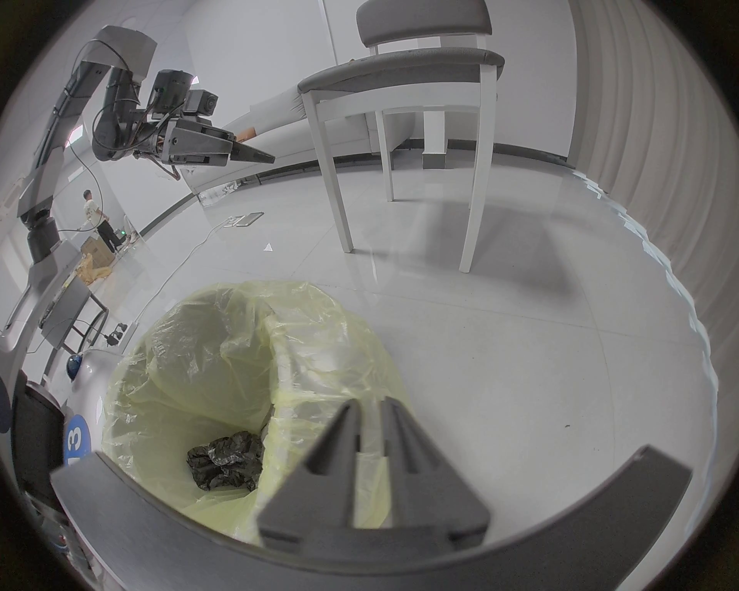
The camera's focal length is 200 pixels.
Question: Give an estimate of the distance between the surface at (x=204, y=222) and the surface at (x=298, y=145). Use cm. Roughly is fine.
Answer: 90 cm

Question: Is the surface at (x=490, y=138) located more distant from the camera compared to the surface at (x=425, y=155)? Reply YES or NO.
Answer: NO

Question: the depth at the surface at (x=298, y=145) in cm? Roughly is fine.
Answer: 110 cm

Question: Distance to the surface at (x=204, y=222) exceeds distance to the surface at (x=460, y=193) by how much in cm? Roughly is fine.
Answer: 42 cm

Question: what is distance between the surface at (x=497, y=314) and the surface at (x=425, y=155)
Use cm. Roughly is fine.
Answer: 107 cm

